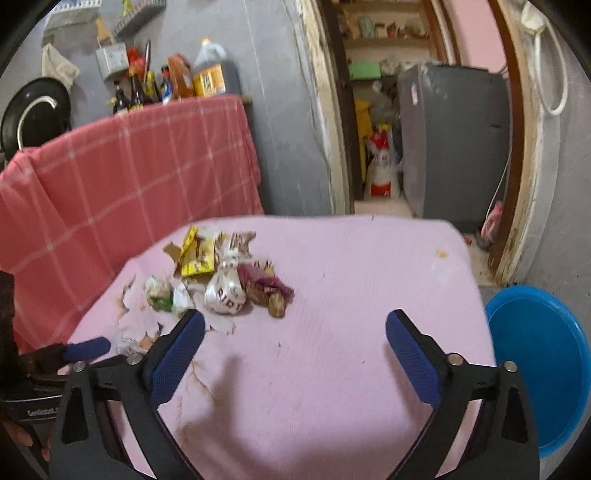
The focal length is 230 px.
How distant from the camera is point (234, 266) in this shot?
0.206 metres

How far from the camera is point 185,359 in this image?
0.083 m

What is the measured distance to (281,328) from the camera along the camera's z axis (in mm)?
162

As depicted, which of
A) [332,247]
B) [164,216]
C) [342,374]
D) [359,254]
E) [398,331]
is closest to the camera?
[398,331]

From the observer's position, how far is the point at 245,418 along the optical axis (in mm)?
103

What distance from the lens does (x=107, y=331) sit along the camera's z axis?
0.588 feet

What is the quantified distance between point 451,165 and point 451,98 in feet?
1.039

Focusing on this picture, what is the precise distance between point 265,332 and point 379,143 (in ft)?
4.955

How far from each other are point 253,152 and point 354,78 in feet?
4.092

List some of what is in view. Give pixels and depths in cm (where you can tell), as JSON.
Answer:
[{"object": "red checked cloth", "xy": [129, 165], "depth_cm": 28.6}, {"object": "grey appliance", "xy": [454, 140], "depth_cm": 73.3}, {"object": "blue plastic tub", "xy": [539, 362]}]

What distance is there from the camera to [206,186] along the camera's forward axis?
0.477 m

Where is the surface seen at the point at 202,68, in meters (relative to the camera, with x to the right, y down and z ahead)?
(-0.276, -0.545, 0.493)

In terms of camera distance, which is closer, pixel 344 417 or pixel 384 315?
pixel 344 417

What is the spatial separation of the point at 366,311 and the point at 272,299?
7.3cm

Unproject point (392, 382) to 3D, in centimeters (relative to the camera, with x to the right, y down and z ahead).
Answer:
(5.9, 8.1, 10.8)

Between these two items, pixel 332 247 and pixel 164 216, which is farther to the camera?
pixel 164 216

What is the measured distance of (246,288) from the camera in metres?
0.178

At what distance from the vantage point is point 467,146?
28.49 inches
